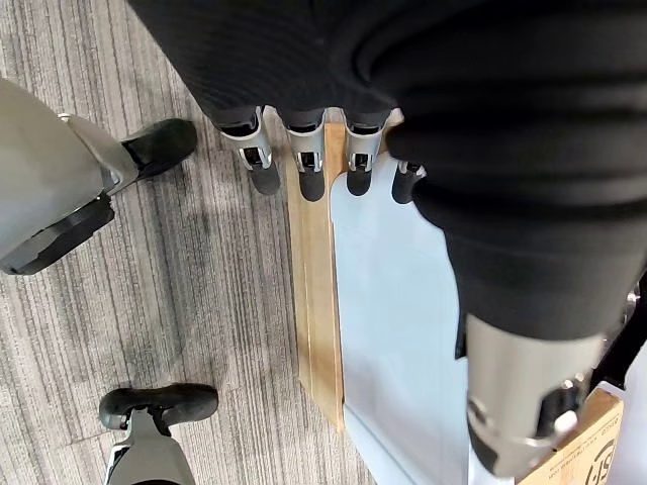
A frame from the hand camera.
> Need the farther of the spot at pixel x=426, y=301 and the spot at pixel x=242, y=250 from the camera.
the spot at pixel x=242, y=250
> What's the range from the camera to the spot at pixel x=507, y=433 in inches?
approx. 2.9 in
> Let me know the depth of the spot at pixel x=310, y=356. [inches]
approx. 22.8 in
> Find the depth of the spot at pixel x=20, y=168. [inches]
approx. 6.0 in
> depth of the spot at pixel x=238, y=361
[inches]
approx. 24.3 in
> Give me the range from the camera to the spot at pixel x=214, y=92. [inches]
approx. 3.3 in
